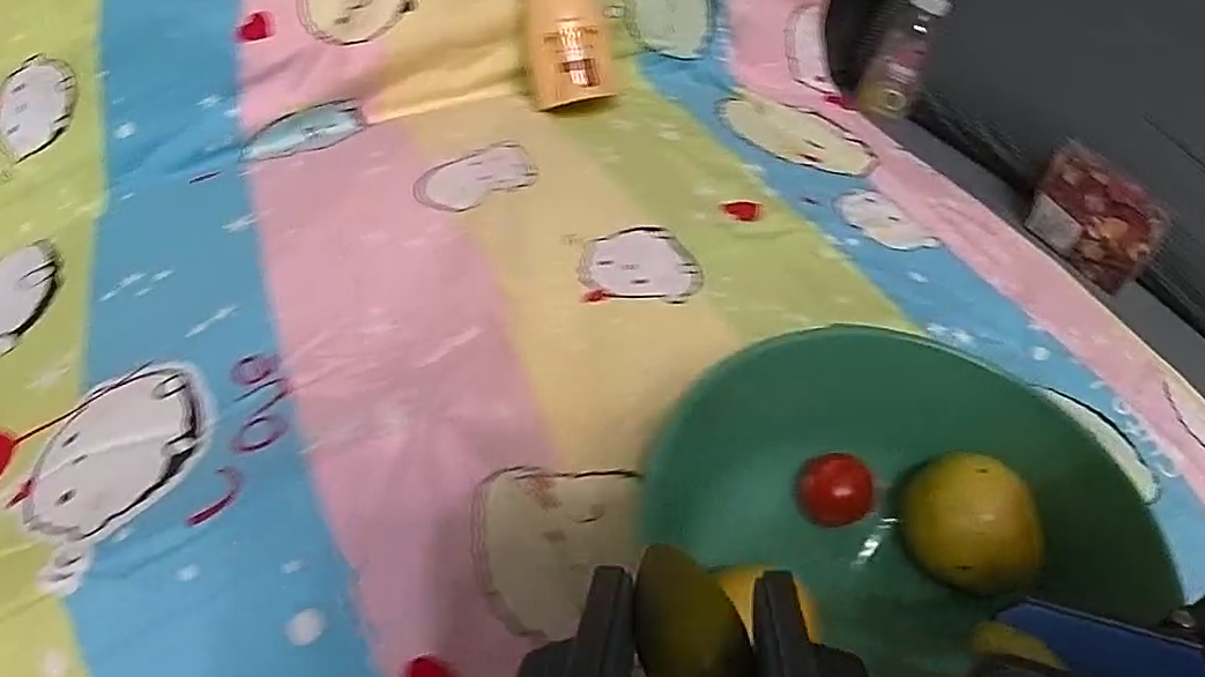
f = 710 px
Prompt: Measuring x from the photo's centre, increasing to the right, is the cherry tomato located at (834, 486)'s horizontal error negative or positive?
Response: Positive.

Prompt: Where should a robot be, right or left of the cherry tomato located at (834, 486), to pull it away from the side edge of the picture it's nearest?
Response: Left.

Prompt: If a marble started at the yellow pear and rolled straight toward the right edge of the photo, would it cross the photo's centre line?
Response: No.

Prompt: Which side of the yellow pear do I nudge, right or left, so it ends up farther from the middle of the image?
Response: Left.

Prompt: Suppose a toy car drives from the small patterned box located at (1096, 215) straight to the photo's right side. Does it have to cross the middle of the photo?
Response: No.

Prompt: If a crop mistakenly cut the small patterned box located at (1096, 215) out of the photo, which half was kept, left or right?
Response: Left.

